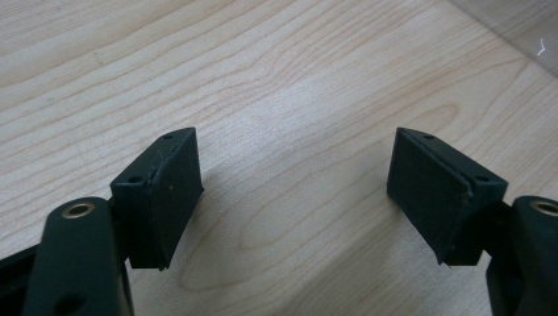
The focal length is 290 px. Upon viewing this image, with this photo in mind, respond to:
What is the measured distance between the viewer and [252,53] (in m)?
0.13

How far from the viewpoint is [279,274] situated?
0.302ft

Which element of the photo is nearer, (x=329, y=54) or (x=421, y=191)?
(x=421, y=191)

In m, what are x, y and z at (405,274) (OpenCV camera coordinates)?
(0.041, 0.038, 0.093)

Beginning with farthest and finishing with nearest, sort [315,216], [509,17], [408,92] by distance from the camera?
1. [509,17]
2. [408,92]
3. [315,216]

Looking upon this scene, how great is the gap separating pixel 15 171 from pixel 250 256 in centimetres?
9.3

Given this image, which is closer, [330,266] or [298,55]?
[330,266]

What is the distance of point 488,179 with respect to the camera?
0.06 m

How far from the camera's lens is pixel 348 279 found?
0.09 m

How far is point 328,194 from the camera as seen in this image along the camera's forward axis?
104mm

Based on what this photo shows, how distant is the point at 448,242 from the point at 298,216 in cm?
4.6

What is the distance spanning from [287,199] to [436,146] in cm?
5.0

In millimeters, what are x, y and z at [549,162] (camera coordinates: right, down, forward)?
(106, 2, 111)

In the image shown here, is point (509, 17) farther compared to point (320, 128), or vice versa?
point (509, 17)

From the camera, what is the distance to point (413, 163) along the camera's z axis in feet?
0.27

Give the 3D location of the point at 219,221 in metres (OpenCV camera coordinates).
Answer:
(-0.021, 0.022, 0.099)

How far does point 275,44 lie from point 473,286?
122 millimetres

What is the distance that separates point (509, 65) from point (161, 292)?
173mm

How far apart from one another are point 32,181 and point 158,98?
5.4 centimetres

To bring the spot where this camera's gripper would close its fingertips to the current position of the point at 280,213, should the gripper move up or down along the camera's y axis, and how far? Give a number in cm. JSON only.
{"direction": "down", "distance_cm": 2.4}

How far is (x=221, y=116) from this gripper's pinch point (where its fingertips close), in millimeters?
32

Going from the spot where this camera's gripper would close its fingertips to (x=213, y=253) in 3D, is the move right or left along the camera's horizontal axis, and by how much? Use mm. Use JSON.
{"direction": "left", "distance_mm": 26}

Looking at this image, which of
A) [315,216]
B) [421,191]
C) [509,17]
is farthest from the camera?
[509,17]

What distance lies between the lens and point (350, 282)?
9.1 cm

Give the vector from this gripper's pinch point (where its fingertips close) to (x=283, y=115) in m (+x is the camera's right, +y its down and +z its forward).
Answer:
(-0.003, -0.013, 0.010)

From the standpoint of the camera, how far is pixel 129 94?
0.394ft

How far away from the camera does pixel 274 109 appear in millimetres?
119
